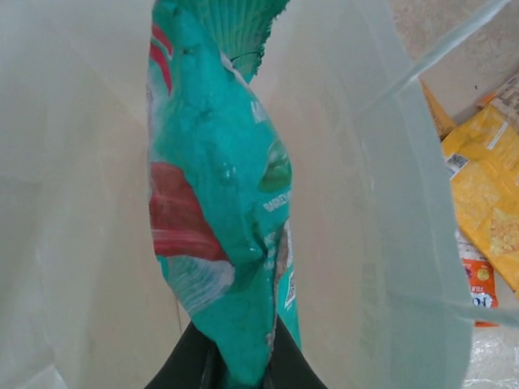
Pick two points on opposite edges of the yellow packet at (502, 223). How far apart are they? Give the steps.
Physical size: about 17.9 cm
Edges: (480, 112), (518, 299)
Size in the image = sqrt((518 - 480)^2 + (299 - 112)^2) = 191 px
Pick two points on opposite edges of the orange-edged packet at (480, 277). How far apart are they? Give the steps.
Physical size: about 6.4 cm
Edges: (470, 241), (489, 308)
Size in the image = sqrt((489 - 470)^2 + (308 - 241)^2) = 70 px
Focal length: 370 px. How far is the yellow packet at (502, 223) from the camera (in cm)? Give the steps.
Distance = focal length * physical size / size in the image = 370 * 17.9 / 191 = 34.7 cm
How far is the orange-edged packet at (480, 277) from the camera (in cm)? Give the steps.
Distance = focal length * physical size / size in the image = 370 * 6.4 / 70 = 33.8 cm
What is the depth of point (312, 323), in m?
0.358
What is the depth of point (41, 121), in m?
0.388
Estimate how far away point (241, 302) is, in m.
0.061
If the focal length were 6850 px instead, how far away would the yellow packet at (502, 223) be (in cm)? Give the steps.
Distance = focal length * physical size / size in the image = 6850 * 17.9 / 191 = 642.0 cm
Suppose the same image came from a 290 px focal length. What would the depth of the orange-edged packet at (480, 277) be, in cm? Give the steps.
Distance = focal length * physical size / size in the image = 290 * 6.4 / 70 = 26.5 cm
